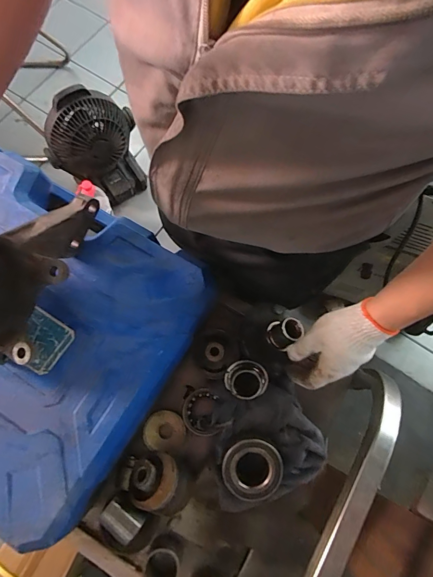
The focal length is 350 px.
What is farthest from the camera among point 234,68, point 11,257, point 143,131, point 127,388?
point 127,388

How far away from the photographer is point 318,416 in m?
0.583

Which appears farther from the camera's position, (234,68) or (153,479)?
(153,479)

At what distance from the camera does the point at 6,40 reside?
1.020 ft

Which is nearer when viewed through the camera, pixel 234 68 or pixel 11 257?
pixel 234 68

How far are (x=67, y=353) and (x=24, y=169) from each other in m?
0.293

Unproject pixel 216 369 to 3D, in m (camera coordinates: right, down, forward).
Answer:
(0.000, 0.121, 0.524)

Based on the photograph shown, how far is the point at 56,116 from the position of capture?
1.152 m

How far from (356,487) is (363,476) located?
1.4cm

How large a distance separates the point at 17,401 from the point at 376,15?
1.649 ft

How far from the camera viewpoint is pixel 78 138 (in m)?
1.185

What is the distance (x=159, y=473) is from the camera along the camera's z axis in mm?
463

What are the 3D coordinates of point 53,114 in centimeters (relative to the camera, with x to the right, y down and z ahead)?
(-53.2, -57.0, 114.8)

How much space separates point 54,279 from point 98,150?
0.979 m

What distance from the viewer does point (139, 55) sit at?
227mm

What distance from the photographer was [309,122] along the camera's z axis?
0.232 meters

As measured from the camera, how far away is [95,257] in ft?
1.621

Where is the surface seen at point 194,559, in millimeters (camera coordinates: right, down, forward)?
(-33, 398, 516)

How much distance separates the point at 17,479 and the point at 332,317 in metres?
0.428

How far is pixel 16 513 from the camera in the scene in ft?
1.337

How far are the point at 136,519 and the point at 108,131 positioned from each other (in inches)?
46.30

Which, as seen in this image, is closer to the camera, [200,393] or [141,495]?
[141,495]

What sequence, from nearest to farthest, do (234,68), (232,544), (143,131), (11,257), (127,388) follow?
(234,68) → (143,131) → (11,257) → (127,388) → (232,544)
